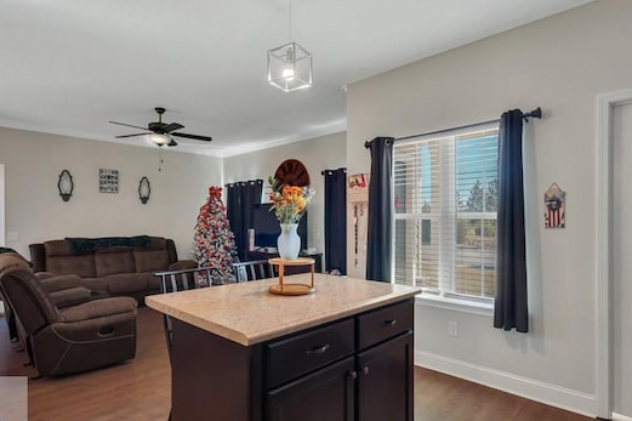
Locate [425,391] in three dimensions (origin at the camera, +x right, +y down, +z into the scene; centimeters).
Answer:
(84, 140, 291)

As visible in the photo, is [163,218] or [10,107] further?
[163,218]

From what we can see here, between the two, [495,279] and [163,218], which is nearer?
[495,279]

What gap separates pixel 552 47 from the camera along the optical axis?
9.20 ft

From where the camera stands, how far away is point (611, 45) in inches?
101

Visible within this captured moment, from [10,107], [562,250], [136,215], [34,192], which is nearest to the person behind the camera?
[562,250]

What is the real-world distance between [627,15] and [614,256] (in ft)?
5.03

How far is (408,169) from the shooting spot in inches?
143

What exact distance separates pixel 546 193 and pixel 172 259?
591 centimetres

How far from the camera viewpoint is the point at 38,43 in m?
3.10

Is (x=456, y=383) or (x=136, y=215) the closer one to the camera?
(x=456, y=383)

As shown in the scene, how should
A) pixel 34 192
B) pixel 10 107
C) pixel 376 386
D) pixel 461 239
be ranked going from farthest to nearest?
1. pixel 34 192
2. pixel 10 107
3. pixel 461 239
4. pixel 376 386

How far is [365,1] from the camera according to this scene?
2.63 meters

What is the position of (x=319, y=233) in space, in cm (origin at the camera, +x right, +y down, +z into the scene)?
(5, 37, 601)

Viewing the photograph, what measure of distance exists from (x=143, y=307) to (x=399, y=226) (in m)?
4.33

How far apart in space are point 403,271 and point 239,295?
2.02 metres

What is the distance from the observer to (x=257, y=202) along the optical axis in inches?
272

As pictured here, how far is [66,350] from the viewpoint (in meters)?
3.12

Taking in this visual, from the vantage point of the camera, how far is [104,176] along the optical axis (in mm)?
6487

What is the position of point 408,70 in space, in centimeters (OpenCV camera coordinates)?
(84, -127, 359)

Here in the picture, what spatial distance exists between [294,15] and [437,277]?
2.42 metres

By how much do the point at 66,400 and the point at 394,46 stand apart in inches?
149

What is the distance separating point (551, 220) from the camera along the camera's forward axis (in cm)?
274
